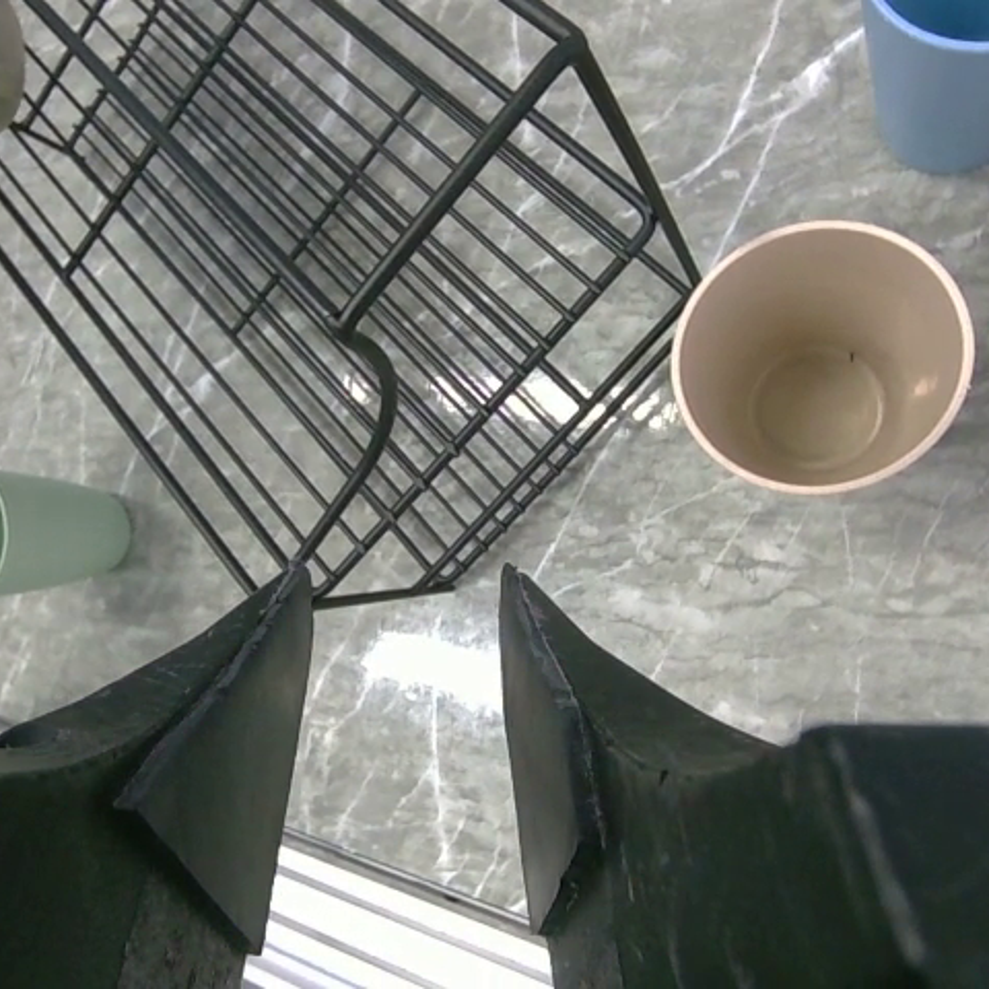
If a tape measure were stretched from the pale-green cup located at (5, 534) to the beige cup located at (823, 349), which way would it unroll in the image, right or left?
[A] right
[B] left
A
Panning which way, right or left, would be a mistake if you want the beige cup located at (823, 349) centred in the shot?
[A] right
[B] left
B
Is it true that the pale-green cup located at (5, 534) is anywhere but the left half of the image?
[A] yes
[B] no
B
